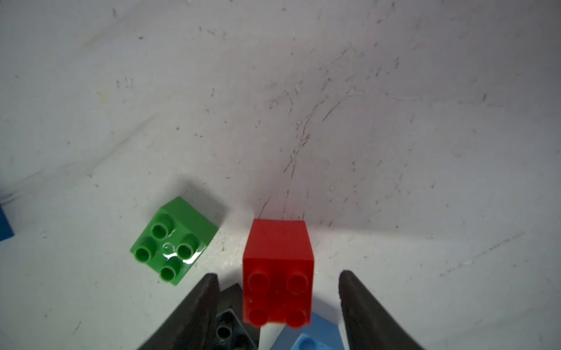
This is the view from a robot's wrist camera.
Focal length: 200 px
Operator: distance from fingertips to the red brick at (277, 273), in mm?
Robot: 12 mm away.
